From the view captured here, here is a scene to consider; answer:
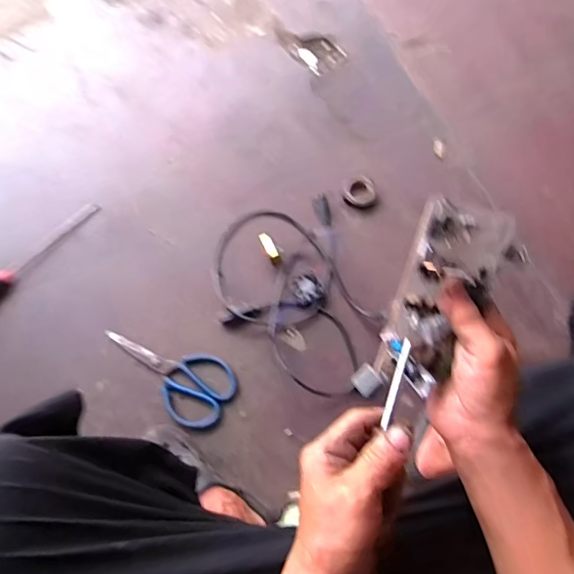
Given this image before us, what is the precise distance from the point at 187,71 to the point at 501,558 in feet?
3.10

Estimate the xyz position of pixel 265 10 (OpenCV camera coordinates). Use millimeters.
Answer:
(-42, -568, 983)

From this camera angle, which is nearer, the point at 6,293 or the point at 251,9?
the point at 6,293

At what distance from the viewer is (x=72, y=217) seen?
2.808 feet

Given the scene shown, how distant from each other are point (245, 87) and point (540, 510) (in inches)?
33.83

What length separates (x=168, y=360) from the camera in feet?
2.53

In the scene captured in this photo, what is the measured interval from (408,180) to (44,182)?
66.4 cm

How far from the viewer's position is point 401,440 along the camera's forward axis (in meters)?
0.32

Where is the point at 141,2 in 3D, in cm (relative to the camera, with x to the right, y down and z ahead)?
(-29.3, -57.8, 98.4)

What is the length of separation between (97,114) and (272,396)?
2.055 feet

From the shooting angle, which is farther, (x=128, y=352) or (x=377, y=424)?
(x=128, y=352)

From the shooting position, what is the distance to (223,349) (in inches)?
30.85

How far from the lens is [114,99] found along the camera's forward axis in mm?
929

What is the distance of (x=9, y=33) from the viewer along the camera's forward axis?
38.20 inches

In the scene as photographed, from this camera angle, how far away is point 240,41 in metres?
0.96

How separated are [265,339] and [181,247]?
233mm

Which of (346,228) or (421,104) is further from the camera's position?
(421,104)

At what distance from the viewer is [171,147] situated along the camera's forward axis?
91.2 centimetres

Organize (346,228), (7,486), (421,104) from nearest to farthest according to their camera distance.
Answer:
1. (7,486)
2. (346,228)
3. (421,104)

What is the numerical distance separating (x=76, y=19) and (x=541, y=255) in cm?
102.3

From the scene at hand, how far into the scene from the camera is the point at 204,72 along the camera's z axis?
94.6 cm

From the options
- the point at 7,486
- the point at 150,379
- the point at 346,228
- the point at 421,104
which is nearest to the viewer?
the point at 7,486

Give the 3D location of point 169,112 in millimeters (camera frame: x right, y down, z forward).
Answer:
(-226, -337, 928)
